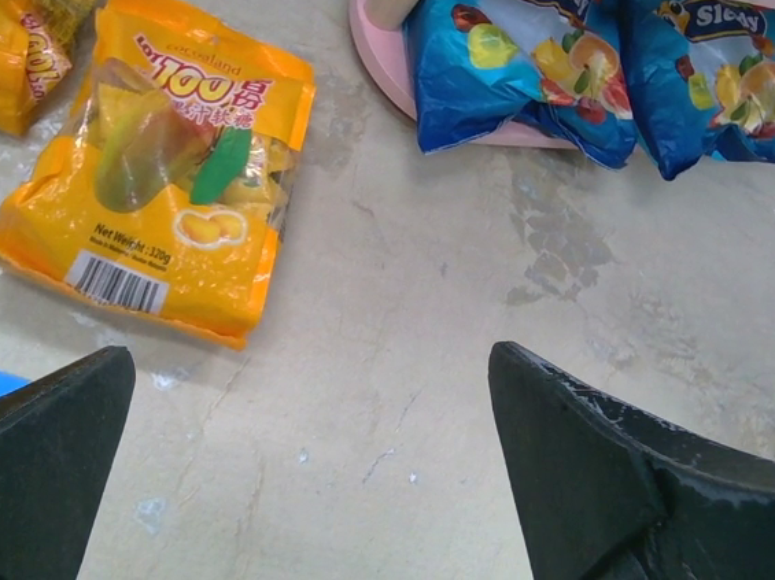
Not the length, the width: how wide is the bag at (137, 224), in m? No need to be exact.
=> About 0.11 m across.
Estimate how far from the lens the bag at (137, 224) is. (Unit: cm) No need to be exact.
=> About 28 cm.
